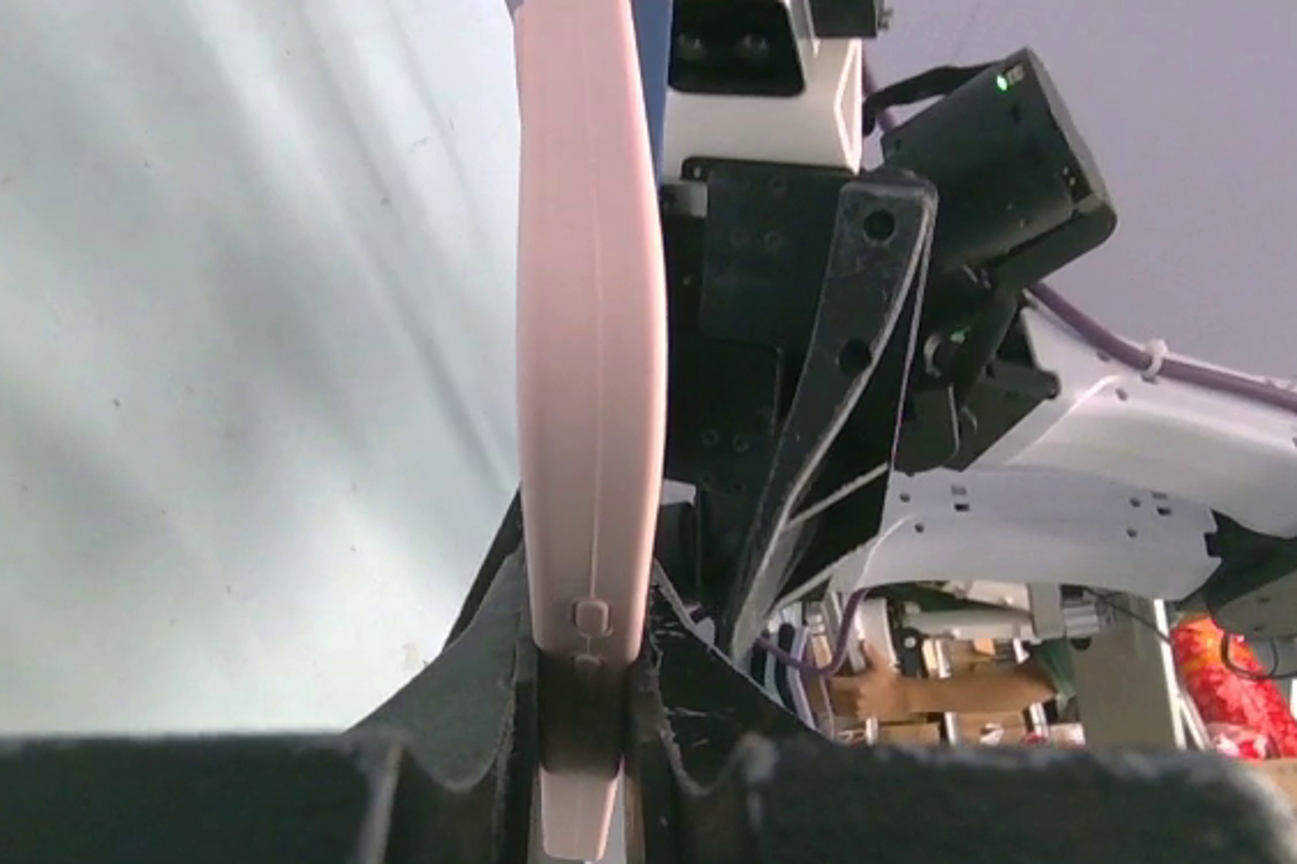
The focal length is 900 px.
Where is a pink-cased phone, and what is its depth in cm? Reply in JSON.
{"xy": [593, 270], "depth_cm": 7.5}
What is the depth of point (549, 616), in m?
0.094
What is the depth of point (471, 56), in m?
0.535
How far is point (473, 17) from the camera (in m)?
0.551
